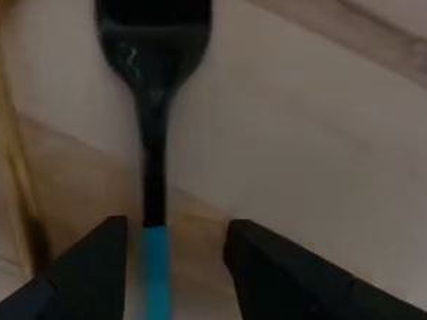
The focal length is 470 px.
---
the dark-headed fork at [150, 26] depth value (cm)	9.4
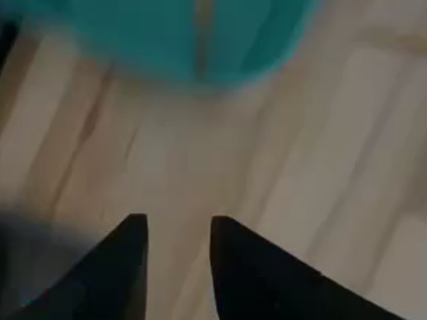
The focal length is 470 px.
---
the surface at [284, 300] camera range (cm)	6.9
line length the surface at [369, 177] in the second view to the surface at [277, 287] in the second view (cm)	22.5
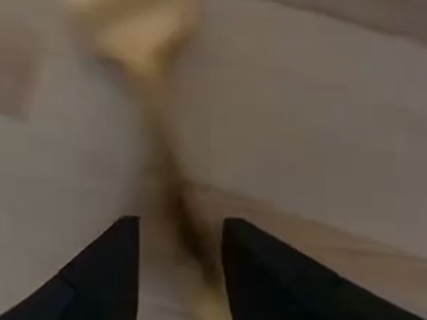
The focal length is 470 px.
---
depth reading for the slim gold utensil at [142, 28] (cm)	10.5
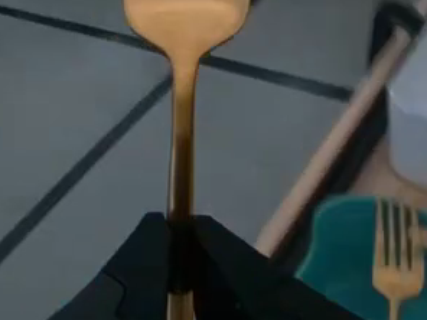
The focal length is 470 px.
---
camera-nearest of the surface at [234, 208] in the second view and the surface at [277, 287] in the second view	surface at [277, 287] in the second view
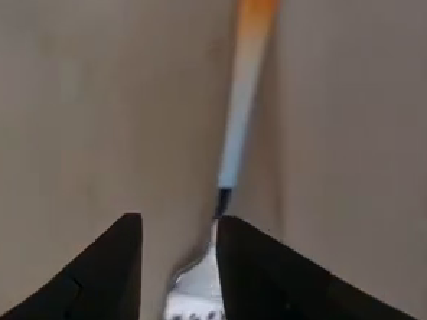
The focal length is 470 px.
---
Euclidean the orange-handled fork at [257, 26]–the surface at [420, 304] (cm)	10.7
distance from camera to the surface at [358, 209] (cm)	15.6
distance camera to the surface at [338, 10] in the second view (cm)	28.8
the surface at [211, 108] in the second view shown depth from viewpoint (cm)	28.1
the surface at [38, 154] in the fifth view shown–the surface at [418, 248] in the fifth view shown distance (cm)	12.6
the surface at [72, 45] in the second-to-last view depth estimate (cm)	226.1
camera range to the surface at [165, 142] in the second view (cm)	27.9
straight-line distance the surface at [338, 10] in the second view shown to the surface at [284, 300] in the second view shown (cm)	25.2
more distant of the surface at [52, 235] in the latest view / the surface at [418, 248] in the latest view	surface at [418, 248] in the latest view
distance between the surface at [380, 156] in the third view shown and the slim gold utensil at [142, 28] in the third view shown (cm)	6.3
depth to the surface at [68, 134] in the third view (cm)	10.9
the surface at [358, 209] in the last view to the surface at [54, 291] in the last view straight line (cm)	11.4
